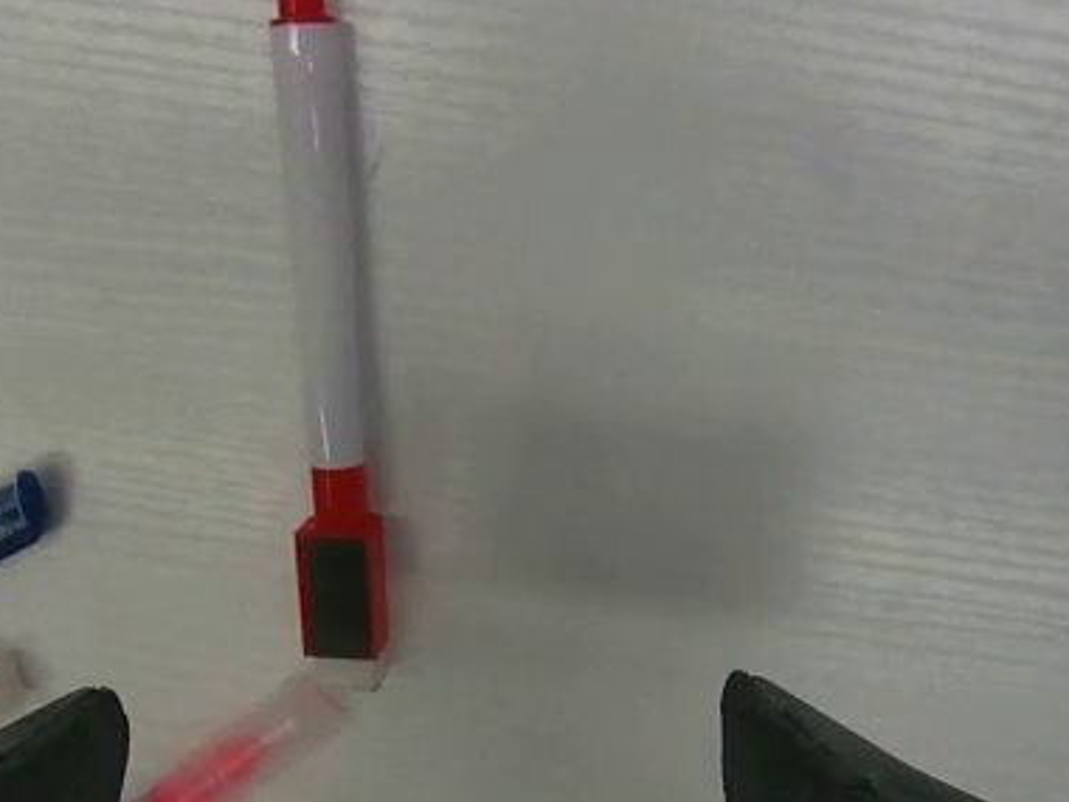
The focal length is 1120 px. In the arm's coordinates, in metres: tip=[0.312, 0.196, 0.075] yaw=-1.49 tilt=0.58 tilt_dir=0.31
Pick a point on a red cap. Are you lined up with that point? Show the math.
Red cap: at (299, 1)
Where the gripper would land: (471, 583)
Error right in the picture ~ -0.023 m
Error up in the picture ~ 0.094 m
Picture right, in the arm's axes = (cos(yaw), sin(yaw)) = (cos(-1.49), sin(-1.49)) = (0.081, -0.997)
Picture up, in the arm's axes = (-sin(yaw), cos(yaw)) = (0.997, 0.081)
Move = error right * picture right + error up * picture up = -0.023 * (0.081, -0.997) + 0.094 * (0.997, 0.081) = (0.092, 0.031) m
New position = tip + move = (0.312, 0.196) + (0.092, 0.031) = (0.404, 0.227) m
Length of the move = sqrt(0.092**2 + 0.031**2) = 0.097 m
Lined up (within 0.02 m)? 0.097 >= 0.02, so no
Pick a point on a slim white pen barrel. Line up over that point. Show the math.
Slim white pen barrel: at (313, 57)
Where the gripper would land: (471, 583)
Error right in the picture ~ -0.022 m
Error up in the picture ~ 0.086 m
Picture right, in the arm's axes = (cos(yaw), sin(yaw)) = (cos(-1.49), sin(-1.49)) = (0.081, -0.997)
Picture up, in the arm's axes = (-sin(yaw), cos(yaw)) = (0.997, 0.081)
Move = error right * picture right + error up * picture up = -0.022 * (0.081, -0.997) + 0.086 * (0.997, 0.081) = (0.084, 0.029) m
New position = tip + move = (0.312, 0.196) + (0.084, 0.029) = (0.396, 0.225) m
Length of the move = sqrt(0.084**2 + 0.029**2) = 0.089 m
Already lined up (within 0.02 m)? 0.089 >= 0.02, so no
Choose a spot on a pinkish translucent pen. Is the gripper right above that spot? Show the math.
Pinkish translucent pen: at (299, 713)
Where the gripper would land: (471, 583)
Error right in the picture ~ -0.033 m
Error up in the picture ~ -0.027 m
Picture right, in the arm's axes = (cos(yaw), sin(yaw)) = (cos(-1.49), sin(-1.49)) = (0.081, -0.997)
Picture up, in the arm's axes = (-sin(yaw), cos(yaw)) = (0.997, 0.081)
Move = error right * picture right + error up * picture up = -0.033 * (0.081, -0.997) + (-0.027) * (0.997, 0.081) = (-0.030, 0.031) m
New position = tip + move = (0.312, 0.196) + (-0.030, 0.031) = (0.282, 0.227) m
Length of the move = sqrt((-0.030)**2 + 0.031**2) = 0.043 m
Lined up (within 0.02 m)? 0.043 >= 0.02, so no
